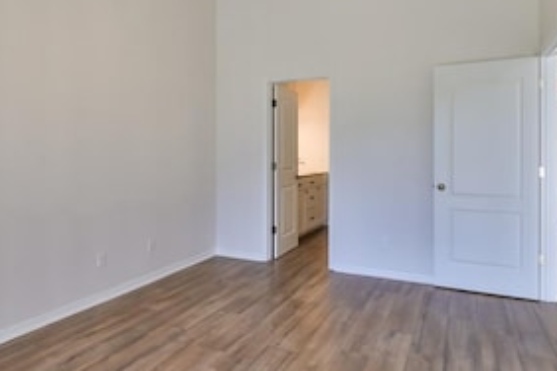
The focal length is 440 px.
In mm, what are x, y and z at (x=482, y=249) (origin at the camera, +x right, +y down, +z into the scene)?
(1783, 536, 4197)

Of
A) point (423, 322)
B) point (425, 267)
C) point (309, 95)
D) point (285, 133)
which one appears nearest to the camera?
point (423, 322)

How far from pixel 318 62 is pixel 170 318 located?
296cm

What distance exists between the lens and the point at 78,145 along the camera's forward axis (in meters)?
3.41

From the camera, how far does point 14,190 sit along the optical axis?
2.97 metres

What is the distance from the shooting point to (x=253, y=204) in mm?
5096

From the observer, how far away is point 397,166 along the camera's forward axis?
4491 mm

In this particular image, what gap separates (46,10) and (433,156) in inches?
142

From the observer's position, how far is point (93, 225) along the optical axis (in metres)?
3.62

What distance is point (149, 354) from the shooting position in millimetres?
2882

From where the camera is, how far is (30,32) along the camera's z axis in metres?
2.96

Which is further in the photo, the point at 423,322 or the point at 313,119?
the point at 313,119

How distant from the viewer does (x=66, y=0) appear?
10.5 ft

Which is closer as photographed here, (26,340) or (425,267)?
(26,340)

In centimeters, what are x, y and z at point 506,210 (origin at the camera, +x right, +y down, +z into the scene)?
(195, 18, 409)

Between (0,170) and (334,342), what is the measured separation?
2.61 metres

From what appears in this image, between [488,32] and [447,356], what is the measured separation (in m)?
2.78

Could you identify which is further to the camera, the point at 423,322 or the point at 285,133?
the point at 285,133

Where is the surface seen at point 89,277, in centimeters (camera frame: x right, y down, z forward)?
(-162, 75, 362)

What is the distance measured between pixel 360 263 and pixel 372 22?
2471 mm

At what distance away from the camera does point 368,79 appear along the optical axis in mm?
4494

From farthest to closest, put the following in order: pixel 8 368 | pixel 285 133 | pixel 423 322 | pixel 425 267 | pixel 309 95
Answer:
1. pixel 309 95
2. pixel 285 133
3. pixel 425 267
4. pixel 423 322
5. pixel 8 368

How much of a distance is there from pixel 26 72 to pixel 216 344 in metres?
2.38
